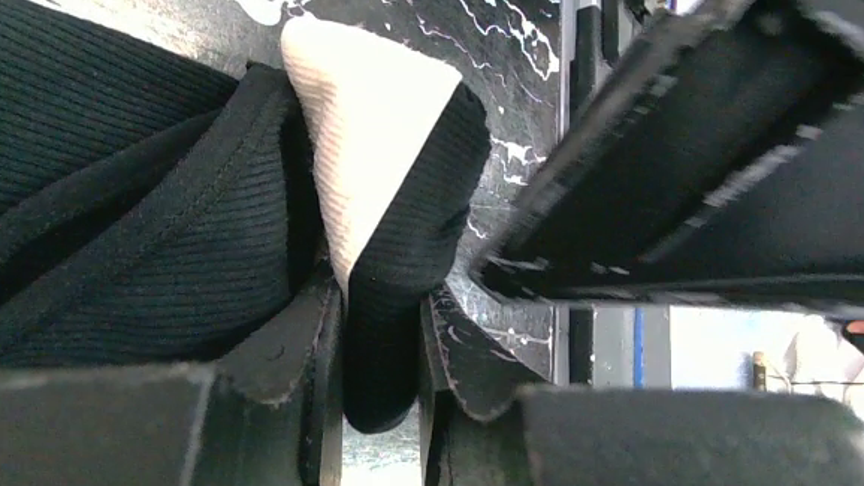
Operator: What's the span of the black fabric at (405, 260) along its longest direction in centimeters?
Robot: 7.8 cm
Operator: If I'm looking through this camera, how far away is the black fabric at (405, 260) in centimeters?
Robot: 12.0 cm
